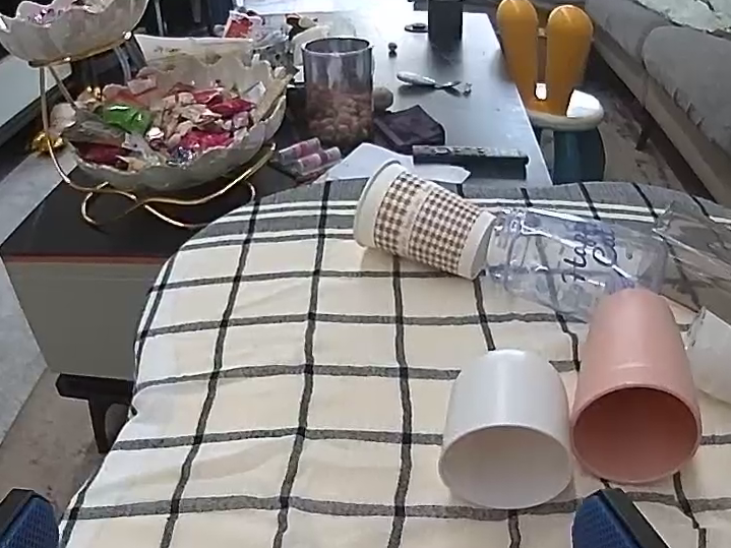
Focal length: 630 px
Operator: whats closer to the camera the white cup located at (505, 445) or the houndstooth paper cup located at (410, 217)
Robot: The white cup is closer to the camera.
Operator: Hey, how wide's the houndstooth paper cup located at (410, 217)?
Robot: roughly 2.3in
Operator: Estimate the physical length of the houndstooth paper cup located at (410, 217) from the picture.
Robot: 3.8in or so.
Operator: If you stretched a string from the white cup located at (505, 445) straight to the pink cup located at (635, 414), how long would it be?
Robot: I'd say 3.7in.
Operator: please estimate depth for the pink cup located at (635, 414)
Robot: It's 12.3in away.
